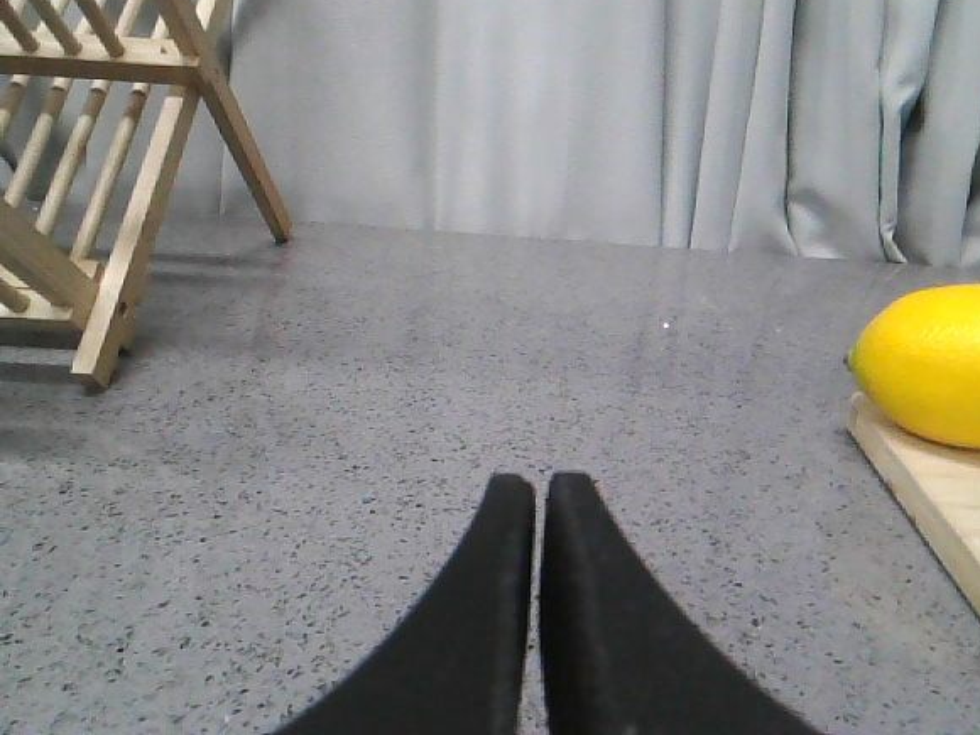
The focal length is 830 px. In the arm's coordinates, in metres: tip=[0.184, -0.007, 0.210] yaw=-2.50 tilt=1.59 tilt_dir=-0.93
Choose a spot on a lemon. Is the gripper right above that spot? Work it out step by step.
Lemon: pixel (967, 364)
Where the gripper would land: below the image
Offset right in the image: about 0.168 m
Offset up in the image: about 0.194 m
Image right, in the arm's axes = (cos(yaw), sin(yaw)) = (cos(-2.50), sin(-2.50)) = (-0.801, -0.598)
Image up, in the arm's axes = (-sin(yaw), cos(yaw)) = (0.598, -0.801)
Move = offset right * image right + offset up * image up = 0.168 * (-0.801, -0.598) + 0.194 * (0.598, -0.801) = (-0.019, -0.256) m
Goal = tip + move = (0.184, -0.007) + (-0.019, -0.256) = (0.165, -0.263) m
Length of the move = sqrt((-0.019)^2 + (-0.256)^2) = 0.257 m
Lined up (within 0.02 m)? 0.257 >= 0.02, so no
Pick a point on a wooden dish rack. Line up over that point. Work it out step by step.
Wooden dish rack: pixel (161, 169)
Where the gripper would land: below the image
Offset right in the image: about -0.189 m
Offset up in the image: about 0.330 m
Image right, in the arm's axes = (cos(yaw), sin(yaw)) = (cos(-2.50), sin(-2.50)) = (-0.801, -0.598)
Image up, in the arm's axes = (-sin(yaw), cos(yaw)) = (0.598, -0.801)
Move = offset right * image right + offset up * image up = -0.189 * (-0.801, -0.598) + 0.330 * (0.598, -0.801) = (0.349, -0.151) m
Goal = tip + move = (0.184, -0.007) + (0.349, -0.151) = (0.533, -0.158) m
Length of the move = sqrt(0.349^2 + (-0.151)^2) = 0.380 m
Lined up to begin with (within 0.02 m)? 0.380 >= 0.02, so no
